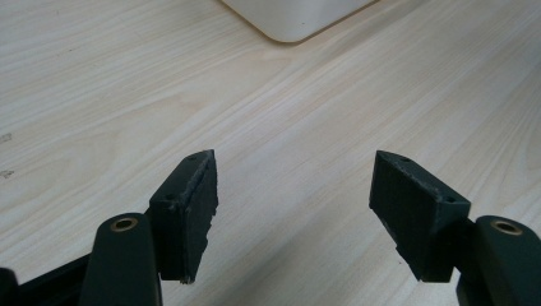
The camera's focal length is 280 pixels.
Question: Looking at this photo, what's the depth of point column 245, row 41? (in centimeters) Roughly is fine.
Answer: 22

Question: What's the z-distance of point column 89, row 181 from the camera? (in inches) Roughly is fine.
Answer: 6

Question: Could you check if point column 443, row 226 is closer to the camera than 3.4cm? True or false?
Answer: False.

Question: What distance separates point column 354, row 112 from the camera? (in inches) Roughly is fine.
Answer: 8

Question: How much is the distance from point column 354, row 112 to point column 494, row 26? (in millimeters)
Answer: 187

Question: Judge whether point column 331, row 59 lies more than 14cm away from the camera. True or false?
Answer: True.

